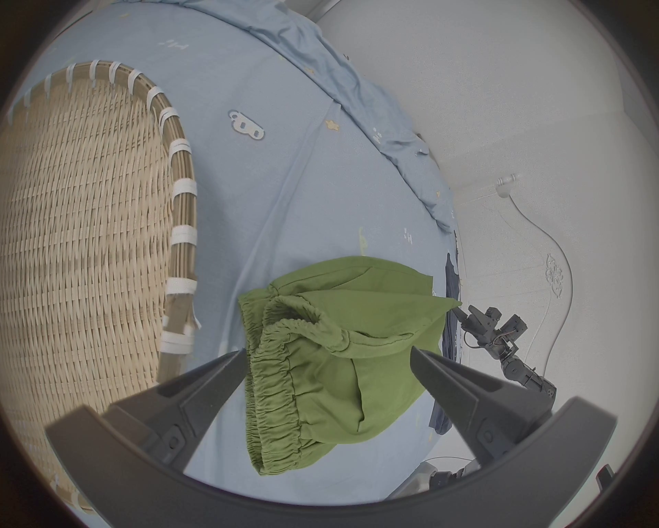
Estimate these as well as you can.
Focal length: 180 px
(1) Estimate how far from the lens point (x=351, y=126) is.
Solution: 0.353 m
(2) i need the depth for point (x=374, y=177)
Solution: 0.363 m
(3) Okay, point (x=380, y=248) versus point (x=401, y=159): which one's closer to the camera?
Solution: point (x=380, y=248)
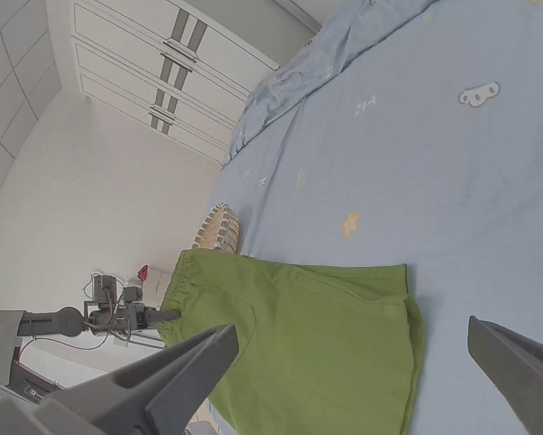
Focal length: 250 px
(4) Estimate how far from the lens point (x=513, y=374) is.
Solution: 0.042 m
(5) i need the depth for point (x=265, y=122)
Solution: 0.973 m
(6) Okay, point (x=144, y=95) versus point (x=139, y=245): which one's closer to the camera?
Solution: point (x=144, y=95)
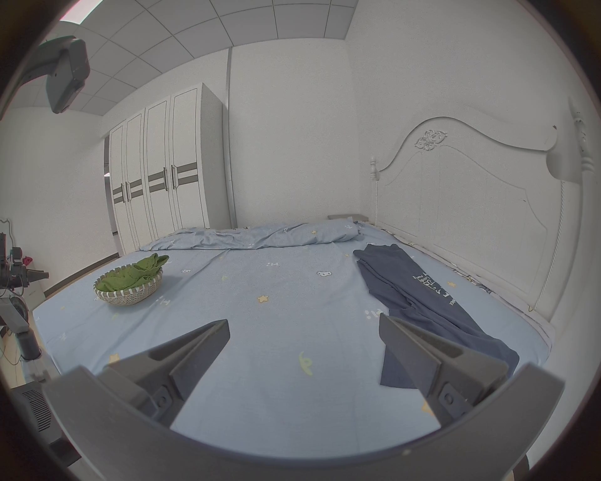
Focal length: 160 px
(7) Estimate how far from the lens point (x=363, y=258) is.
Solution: 0.642 m
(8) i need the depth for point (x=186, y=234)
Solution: 1.065 m
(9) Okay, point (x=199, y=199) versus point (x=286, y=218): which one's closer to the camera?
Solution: point (x=199, y=199)
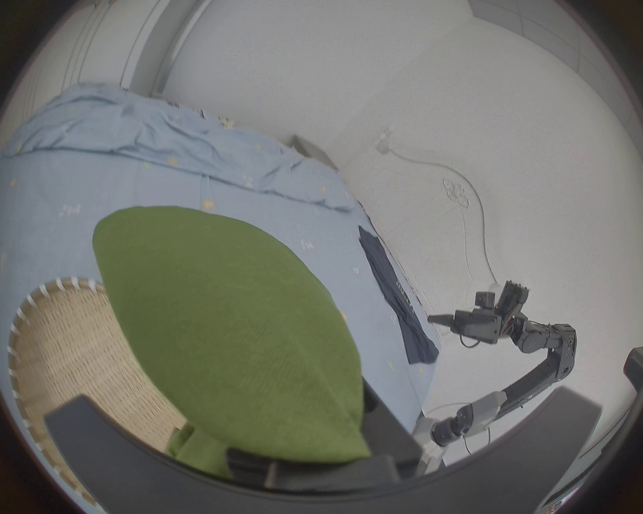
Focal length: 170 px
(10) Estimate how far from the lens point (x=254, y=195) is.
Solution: 0.515 m
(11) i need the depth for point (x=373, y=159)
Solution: 1.200 m
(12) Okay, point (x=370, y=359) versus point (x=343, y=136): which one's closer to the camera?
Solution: point (x=370, y=359)
